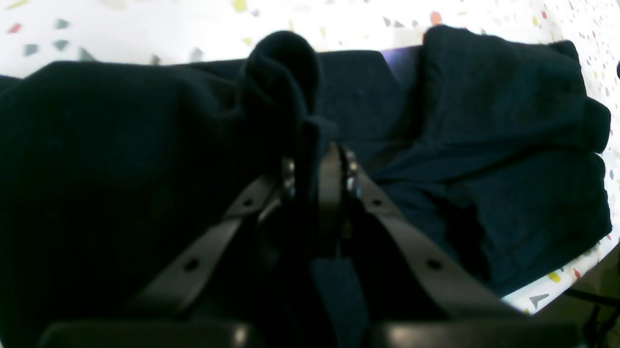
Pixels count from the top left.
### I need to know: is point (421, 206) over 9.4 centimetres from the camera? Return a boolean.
True

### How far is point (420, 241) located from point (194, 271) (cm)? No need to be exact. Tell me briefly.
Roughly 6 centimetres.

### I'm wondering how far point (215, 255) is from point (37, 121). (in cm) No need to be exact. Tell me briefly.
About 11 centimetres, straight-line.

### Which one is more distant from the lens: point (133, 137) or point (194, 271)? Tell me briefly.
Point (133, 137), I'd say.

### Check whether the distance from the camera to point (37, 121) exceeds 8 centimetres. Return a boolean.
True

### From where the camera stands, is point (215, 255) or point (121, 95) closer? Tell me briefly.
Point (215, 255) is in front.

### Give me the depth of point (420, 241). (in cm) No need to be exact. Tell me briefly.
I'd estimate 7 centimetres.

